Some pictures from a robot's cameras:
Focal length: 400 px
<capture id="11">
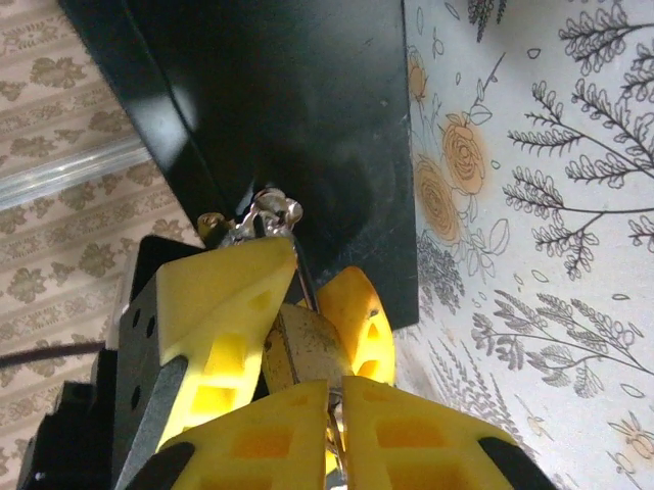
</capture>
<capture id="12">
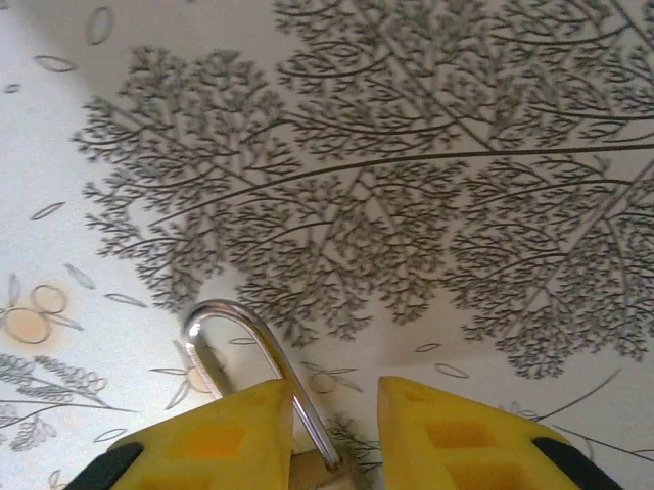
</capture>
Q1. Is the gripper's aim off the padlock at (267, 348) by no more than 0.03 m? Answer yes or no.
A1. Yes

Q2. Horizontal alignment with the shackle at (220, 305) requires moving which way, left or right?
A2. Left

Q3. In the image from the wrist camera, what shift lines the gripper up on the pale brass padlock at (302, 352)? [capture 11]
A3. 0.008 m to the left, 0.006 m up

